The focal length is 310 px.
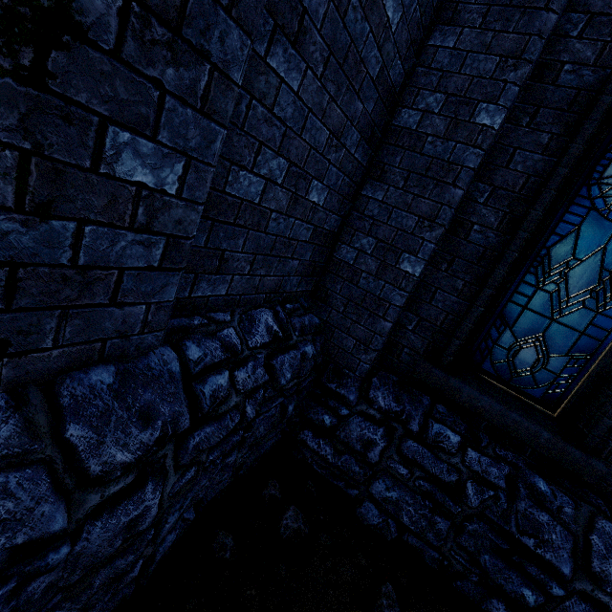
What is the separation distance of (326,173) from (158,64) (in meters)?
1.95

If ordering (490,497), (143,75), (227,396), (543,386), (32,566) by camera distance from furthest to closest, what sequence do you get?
(543,386)
(490,497)
(227,396)
(32,566)
(143,75)

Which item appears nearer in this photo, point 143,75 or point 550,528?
point 143,75

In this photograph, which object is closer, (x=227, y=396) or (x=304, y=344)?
(x=227, y=396)

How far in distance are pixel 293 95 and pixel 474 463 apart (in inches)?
141

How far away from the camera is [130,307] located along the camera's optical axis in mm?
1502

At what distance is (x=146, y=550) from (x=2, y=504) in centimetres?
110

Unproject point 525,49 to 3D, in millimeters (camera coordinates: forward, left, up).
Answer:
(2643, -1895, 2217)

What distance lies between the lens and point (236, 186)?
2.07 metres

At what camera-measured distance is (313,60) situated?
2076 millimetres

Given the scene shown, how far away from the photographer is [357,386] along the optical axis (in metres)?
3.55

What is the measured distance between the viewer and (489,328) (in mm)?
3416

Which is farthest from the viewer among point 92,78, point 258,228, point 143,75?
point 258,228

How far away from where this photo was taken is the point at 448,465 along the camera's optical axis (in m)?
3.05

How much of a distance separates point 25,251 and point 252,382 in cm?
173

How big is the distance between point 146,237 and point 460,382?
3.16 meters

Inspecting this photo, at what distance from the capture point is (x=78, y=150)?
104 cm

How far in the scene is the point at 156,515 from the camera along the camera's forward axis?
1.83 meters

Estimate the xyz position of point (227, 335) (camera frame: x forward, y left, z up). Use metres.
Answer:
(2.39, 0.62, -0.23)

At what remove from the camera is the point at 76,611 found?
153 cm

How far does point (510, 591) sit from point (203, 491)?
273 cm

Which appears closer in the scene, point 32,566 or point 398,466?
point 32,566

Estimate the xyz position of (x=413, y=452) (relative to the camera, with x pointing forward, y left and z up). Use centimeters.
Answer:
(311, -109, -149)
